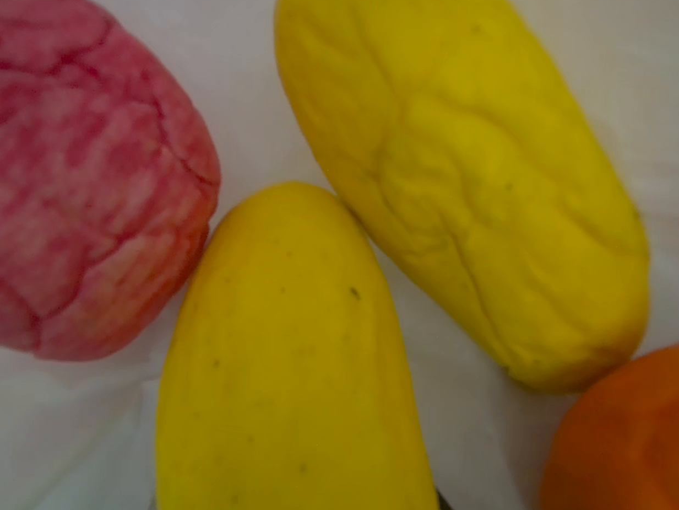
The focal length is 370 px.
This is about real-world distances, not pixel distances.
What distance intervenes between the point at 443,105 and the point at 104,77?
2.42 inches

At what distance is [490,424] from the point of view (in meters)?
0.111

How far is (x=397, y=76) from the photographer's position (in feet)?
0.219

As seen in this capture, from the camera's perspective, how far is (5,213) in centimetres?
5.6

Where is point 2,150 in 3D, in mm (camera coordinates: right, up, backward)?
(-55, 16, -56)

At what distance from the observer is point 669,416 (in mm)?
76

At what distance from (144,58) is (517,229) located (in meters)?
0.079

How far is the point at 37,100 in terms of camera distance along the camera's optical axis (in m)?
0.060

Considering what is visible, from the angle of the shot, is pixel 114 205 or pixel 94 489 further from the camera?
pixel 94 489

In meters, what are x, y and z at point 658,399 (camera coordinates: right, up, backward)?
(0.063, -0.027, -0.078)

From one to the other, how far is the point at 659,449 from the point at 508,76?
0.071 m

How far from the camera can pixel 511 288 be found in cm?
7.6

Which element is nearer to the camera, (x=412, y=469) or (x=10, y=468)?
(x=412, y=469)

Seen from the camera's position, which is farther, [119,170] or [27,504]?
[27,504]

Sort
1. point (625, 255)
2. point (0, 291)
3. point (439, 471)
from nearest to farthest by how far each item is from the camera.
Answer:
point (0, 291) < point (625, 255) < point (439, 471)

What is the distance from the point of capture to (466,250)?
73 millimetres

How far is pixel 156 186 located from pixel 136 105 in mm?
15

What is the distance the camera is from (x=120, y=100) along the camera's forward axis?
68 millimetres

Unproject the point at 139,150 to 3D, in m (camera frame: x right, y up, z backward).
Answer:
(-0.038, 0.018, -0.068)

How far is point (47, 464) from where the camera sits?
0.300 feet

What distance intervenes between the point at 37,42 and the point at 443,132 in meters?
0.072

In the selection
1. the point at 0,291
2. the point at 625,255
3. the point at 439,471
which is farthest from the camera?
the point at 439,471
